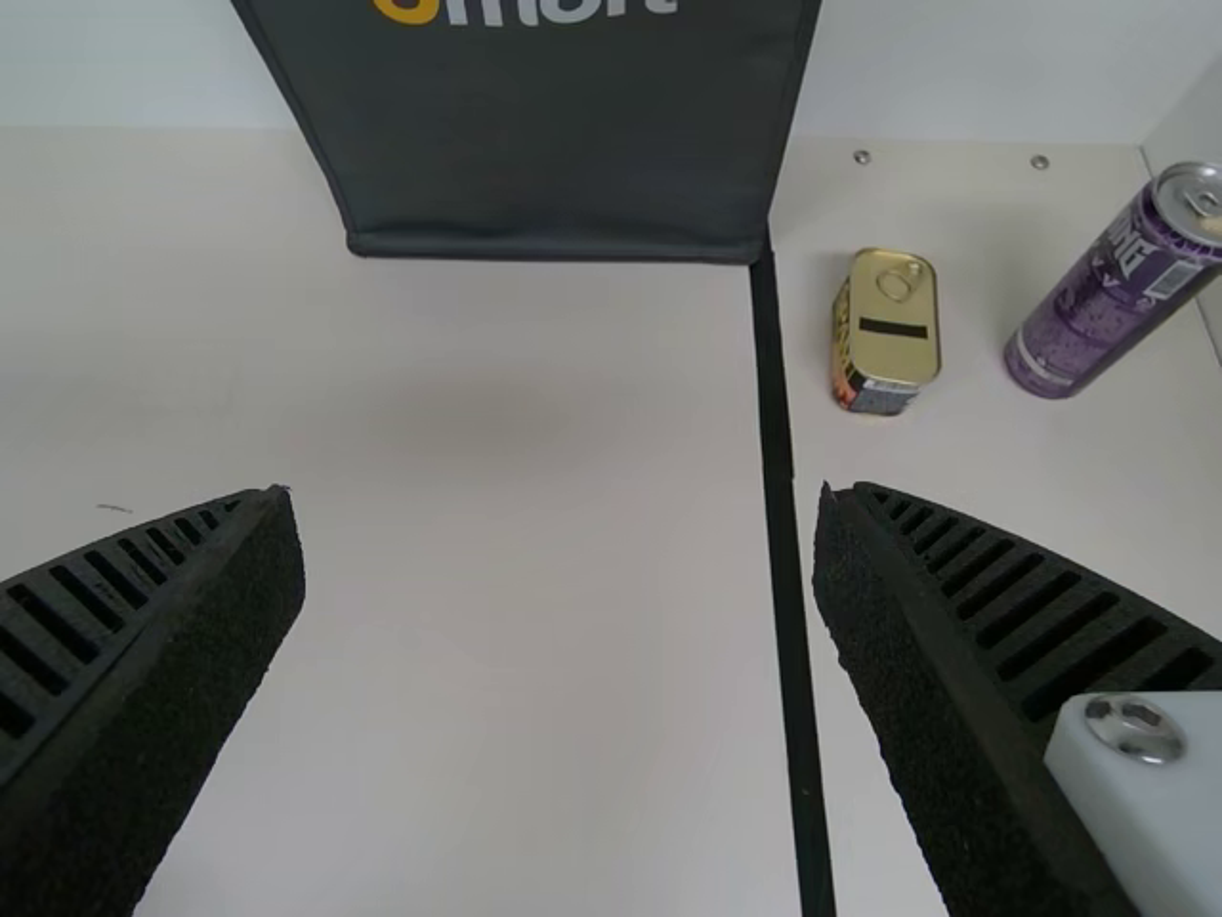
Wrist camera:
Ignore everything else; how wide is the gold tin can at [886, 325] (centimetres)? Approximately 6.2 centimetres.
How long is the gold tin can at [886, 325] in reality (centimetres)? 10.7 centimetres or so.
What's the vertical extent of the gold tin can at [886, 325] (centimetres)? It stands 4.9 centimetres high.
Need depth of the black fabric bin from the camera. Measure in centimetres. 44.8 centimetres from the camera.
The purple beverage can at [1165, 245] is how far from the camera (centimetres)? 37.0 centimetres.
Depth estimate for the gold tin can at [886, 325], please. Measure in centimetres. Close to 46.3 centimetres.
